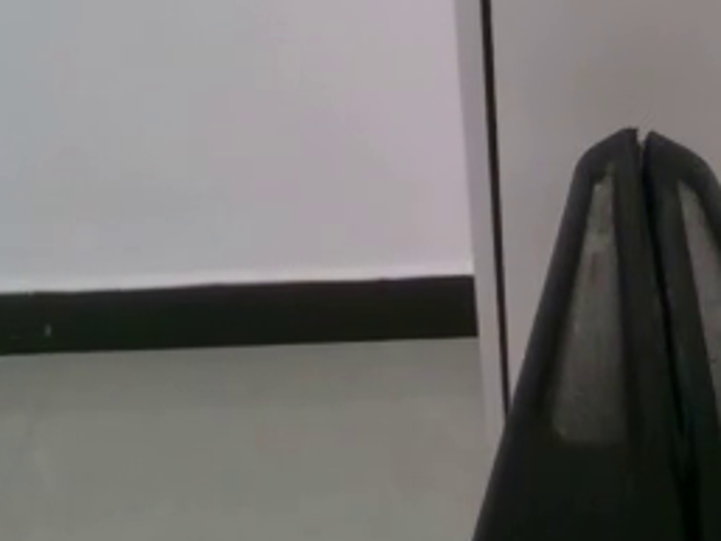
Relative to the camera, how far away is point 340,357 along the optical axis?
0.86 metres

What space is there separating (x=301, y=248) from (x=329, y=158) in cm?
10.0

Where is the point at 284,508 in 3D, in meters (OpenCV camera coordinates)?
(-0.055, 0.186, 0.772)

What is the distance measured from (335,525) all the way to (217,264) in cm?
23.9

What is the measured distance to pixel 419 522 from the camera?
74.3cm

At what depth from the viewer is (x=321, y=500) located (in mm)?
772

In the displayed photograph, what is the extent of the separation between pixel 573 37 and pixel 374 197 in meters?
0.45

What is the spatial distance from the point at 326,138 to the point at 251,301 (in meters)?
0.18

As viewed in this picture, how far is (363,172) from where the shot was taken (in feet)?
2.46

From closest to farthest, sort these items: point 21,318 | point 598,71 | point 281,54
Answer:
point 598,71, point 281,54, point 21,318

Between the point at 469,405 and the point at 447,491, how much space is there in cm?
8.2

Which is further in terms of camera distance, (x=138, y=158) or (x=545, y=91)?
(x=138, y=158)

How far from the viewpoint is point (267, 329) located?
866mm

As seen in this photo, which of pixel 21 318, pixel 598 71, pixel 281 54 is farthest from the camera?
pixel 21 318

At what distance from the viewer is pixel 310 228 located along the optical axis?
79.6 centimetres

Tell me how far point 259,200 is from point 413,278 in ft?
0.48

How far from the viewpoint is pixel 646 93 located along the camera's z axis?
0.33 m

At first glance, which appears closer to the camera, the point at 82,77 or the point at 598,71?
the point at 598,71

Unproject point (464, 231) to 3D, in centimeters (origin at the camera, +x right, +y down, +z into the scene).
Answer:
(8.8, -3.3, 78.2)

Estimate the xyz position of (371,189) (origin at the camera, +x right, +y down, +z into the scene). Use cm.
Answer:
(1.0, -6.6, 76.0)

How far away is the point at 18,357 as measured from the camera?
0.92 meters

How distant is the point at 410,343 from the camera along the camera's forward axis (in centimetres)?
86.0
